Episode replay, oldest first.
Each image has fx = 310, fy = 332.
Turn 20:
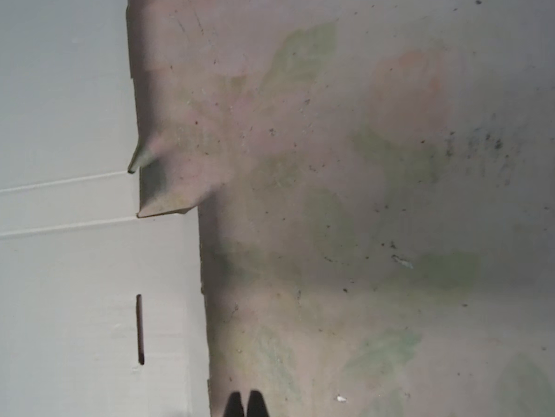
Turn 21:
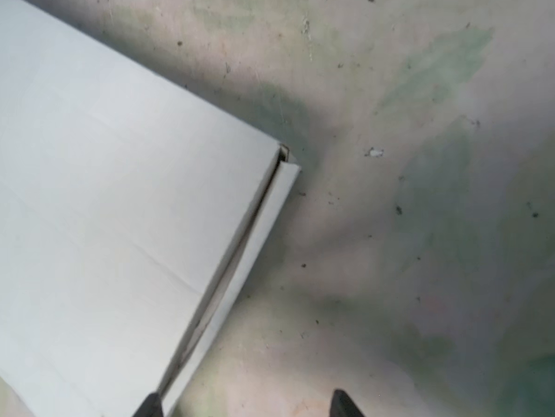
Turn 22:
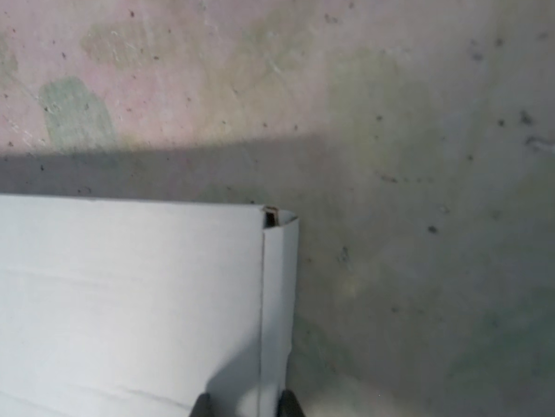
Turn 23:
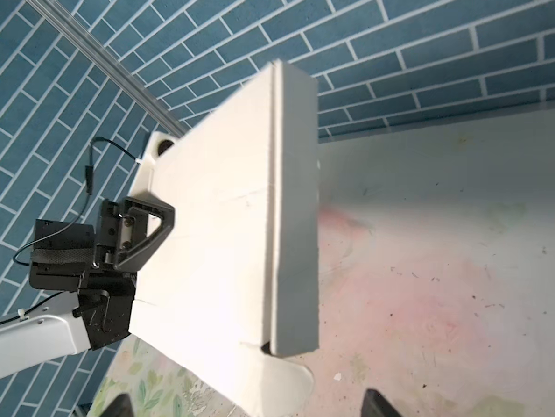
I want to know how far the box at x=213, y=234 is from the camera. 194 millimetres
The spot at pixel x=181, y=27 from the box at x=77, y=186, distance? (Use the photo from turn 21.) 87 millimetres
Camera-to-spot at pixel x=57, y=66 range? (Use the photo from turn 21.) 135 millimetres
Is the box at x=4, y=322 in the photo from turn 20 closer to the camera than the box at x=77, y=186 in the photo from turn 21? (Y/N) N
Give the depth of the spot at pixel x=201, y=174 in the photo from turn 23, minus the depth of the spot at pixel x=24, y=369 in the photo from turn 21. 83 millimetres
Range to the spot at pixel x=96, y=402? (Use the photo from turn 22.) 101 millimetres
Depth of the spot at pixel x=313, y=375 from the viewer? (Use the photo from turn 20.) 179 millimetres
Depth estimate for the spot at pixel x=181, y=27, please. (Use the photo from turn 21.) 154 millimetres
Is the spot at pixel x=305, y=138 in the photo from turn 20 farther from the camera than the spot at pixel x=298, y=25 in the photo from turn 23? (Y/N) N
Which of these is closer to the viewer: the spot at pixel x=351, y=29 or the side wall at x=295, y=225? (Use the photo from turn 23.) the side wall at x=295, y=225
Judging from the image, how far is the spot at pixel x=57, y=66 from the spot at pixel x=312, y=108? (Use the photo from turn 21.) 115 millimetres
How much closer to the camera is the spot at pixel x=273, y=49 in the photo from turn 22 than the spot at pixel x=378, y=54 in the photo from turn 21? 27 millimetres
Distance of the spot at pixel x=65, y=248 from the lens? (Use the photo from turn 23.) 314 millimetres
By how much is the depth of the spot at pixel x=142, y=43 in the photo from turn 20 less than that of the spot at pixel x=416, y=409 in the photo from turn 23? 170 millimetres
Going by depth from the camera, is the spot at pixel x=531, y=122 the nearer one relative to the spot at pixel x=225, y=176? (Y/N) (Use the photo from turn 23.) N
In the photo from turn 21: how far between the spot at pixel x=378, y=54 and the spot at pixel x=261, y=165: 66 millimetres
